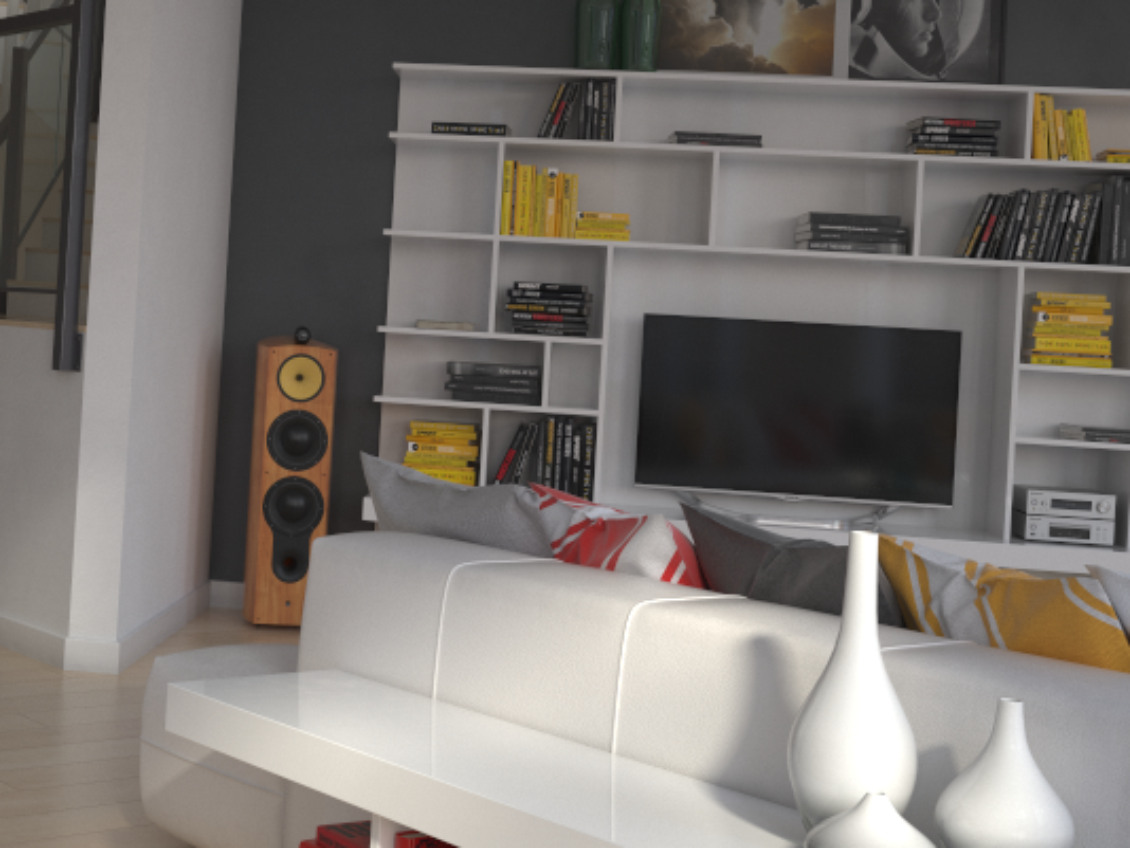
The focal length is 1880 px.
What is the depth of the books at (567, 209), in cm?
679.1
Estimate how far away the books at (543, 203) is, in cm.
680.7
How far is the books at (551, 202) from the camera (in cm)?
680.1
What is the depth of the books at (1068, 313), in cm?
655.2
